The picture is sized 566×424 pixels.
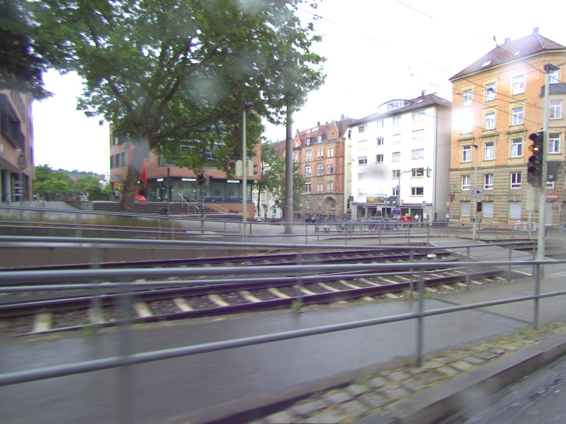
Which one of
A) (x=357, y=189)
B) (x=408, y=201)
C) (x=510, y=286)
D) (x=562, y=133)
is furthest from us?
(x=357, y=189)

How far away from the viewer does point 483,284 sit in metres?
7.13

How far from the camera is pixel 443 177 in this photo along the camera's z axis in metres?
51.4

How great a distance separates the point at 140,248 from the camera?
10319mm

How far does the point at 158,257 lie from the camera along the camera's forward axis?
31.4 feet

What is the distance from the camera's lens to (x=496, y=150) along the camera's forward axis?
4162cm

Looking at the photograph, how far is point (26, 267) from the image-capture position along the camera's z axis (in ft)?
26.8

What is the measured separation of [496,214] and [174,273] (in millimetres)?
44396

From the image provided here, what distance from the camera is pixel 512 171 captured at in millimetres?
44245

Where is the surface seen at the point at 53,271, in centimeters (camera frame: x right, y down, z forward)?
(-513, 128, 819)

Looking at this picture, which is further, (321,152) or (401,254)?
(321,152)

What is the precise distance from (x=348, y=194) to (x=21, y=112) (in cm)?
4734

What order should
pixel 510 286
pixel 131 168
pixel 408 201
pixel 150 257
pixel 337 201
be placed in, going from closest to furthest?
pixel 510 286
pixel 150 257
pixel 131 168
pixel 408 201
pixel 337 201

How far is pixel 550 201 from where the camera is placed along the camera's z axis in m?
35.4

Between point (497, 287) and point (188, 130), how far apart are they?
788 inches

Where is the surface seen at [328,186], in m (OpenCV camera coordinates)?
(9.22, -4.85, 69.14)

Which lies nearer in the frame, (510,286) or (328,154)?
(510,286)

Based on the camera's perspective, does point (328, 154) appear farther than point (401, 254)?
Yes

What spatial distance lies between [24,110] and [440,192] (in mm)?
54399

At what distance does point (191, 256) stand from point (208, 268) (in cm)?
152

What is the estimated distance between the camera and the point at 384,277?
8.77 meters

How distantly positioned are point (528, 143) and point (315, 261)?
6374mm

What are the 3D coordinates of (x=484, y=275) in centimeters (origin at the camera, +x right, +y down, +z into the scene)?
(551, 167, 917)
